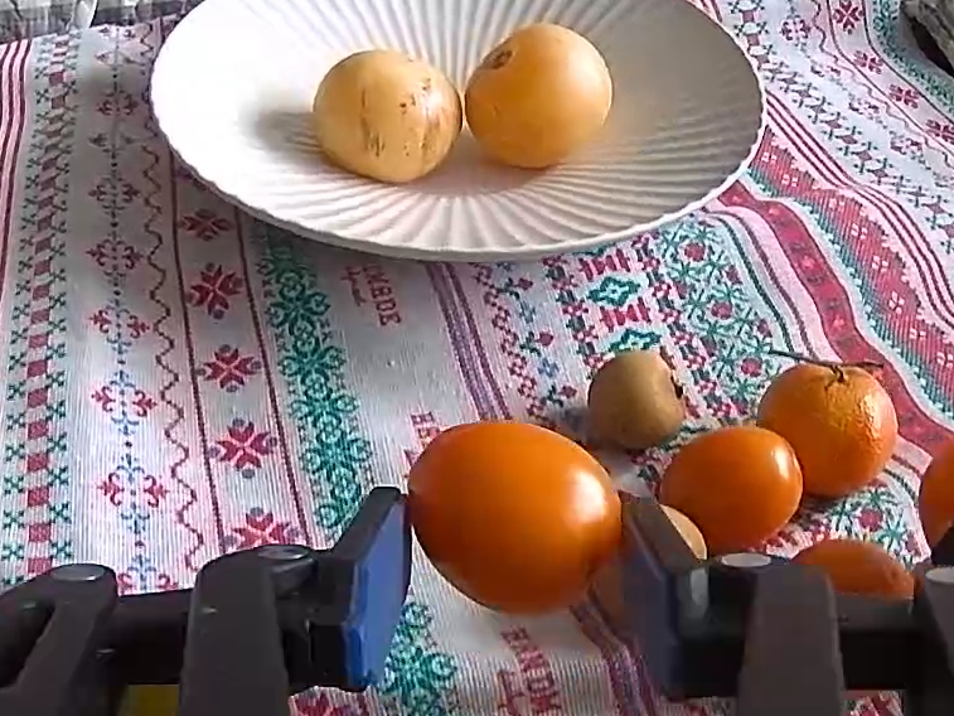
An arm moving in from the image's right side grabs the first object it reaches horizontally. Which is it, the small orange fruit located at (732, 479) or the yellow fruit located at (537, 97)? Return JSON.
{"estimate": "the small orange fruit"}
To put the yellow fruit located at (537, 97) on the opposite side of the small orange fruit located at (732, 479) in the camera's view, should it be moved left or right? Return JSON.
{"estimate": "right"}
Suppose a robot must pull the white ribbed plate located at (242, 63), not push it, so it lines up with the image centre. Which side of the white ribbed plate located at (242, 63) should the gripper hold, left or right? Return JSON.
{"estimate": "right"}
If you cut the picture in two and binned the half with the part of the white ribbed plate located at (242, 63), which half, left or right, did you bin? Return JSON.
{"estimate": "left"}
